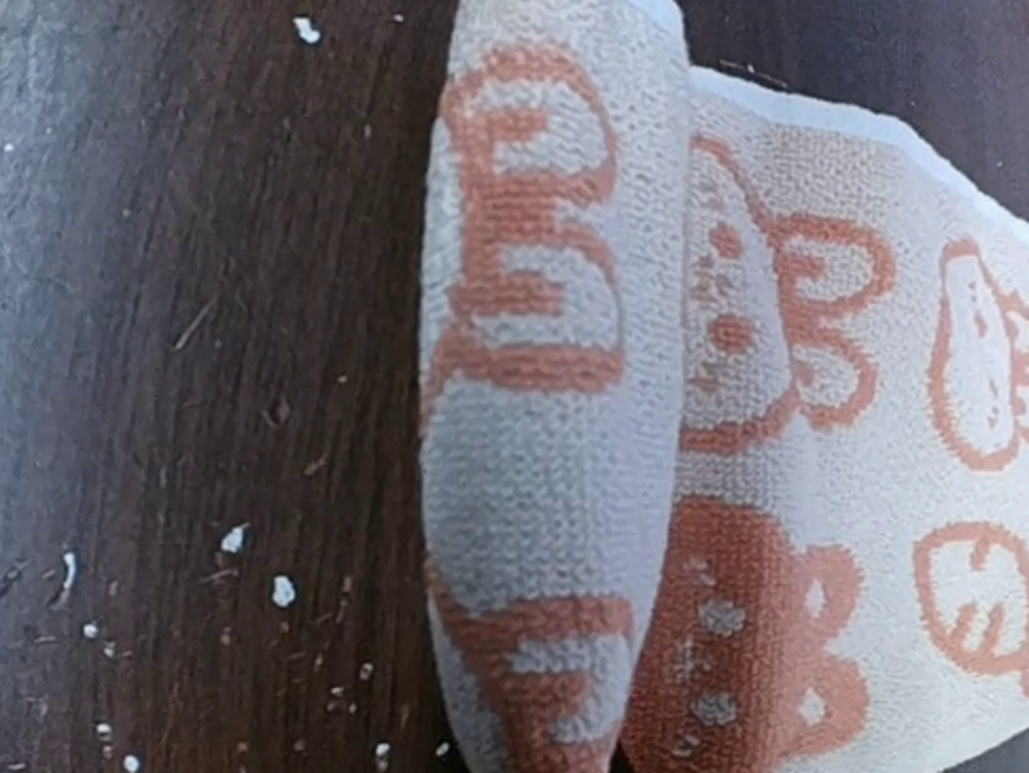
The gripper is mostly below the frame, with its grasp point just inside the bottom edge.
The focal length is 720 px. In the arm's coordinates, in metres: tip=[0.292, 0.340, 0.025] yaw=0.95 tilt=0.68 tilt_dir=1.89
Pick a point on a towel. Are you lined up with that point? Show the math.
Towel: at (764, 389)
Where the gripper would land if lowered vertically: (508, 715)
Gap right in the image: about 0.039 m
Gap up in the image: about 0.051 m
Image right, in the arm's axes = (cos(yaw), sin(yaw)) = (cos(0.95), sin(0.95)) = (0.582, 0.813)
Image up, in the arm's axes = (-sin(yaw), cos(yaw)) = (-0.813, 0.582)
Move = gap right * image right + gap up * image up = 0.039 * (0.582, 0.813) + 0.051 * (-0.813, 0.582) = (-0.019, 0.061) m
New position = tip + move = (0.292, 0.340) + (-0.019, 0.061) = (0.273, 0.401) m
Distance to move = sqrt((-0.019)^2 + 0.061^2) = 0.064 m
Lined up (within 0.02 m)? 0.064 >= 0.02, so no
